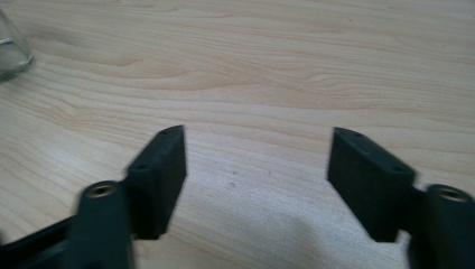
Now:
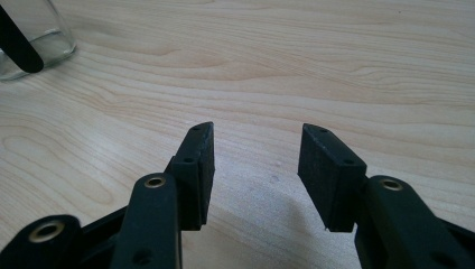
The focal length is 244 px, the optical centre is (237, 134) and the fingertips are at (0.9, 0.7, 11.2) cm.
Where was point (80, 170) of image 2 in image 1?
[38, 188]
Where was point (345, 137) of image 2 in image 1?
[297, 142]
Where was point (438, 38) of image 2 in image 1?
[382, 46]
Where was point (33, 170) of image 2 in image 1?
out of view
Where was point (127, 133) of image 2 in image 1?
[88, 147]
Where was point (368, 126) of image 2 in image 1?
[318, 130]
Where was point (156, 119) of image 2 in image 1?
[118, 131]
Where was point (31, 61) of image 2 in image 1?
out of view
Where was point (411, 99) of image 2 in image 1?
[357, 104]
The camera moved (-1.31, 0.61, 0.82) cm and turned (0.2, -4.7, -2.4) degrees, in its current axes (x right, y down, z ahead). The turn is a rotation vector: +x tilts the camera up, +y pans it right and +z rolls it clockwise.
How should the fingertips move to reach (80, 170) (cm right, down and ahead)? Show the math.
Same point in image 1: (38, 188)
Lens distortion: small
Corrected for the turn = (38, 188) rotated by (-0.2, 4.7, 2.4) degrees = (67, 178)
Parallax in x = 67 - 80 = -13 px
Pixels from centre = 67 - 237 = -170 px
Depth = (focal length * move right - pixels from centre * move ahead) / parallax = (244 * (-1.31) - (-170) * 0.82) / (-13) = (-319.64 - (-139.4)) / (-13) = -180.24 / (-13) = 13.9 cm
Right of the camera = (x - centre x) * depth / focal length = (80 - 237) * 13.9 / 244 = -8.9 cm
Down from the camera = (y - centre y) * depth / focal length = (170 - 134) * 13.9 / 244 = 2.1 cm
From the fingertips = (right, down, depth) - fingertips = (-8.9, 2.1, 13.9) - (0.9, 0.7, 11.2) = (-9.8, 1.4, 2.7) cm
Between the fingers? no
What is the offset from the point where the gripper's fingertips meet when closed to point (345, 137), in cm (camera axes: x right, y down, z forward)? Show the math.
Same point in image 1: (297, 142)
Lens distortion: small
Corrected for the turn = (297, 142) rotated by (-0.2, 4.7, 2.4) degrees = (318, 146)
Parallax in x = 318 - 345 = -27 px
Pixels from centre = 318 - 237 = 81 px
Depth = (focal length * move right - pixels from centre * move ahead) / parallax = (244 * (-1.31) - 81 * 0.82) / (-27) = (-319.64 - 66.42) / (-27) = -386.06 / (-27) = 14.3 cm
Right of the camera = (x - centre x) * depth / focal length = (345 - 237) * 14.3 / 244 = 6.3 cm
Down from the camera = (y - centre y) * depth / focal length = (137 - 134) * 14.3 / 244 = 0.2 cm
From the fingertips = (right, down, depth) - fingertips = (6.3, 0.2, 14.3) - (0.9, 0.7, 11.2) = (5.4, -0.5, 3.1) cm
Between the fingers? no
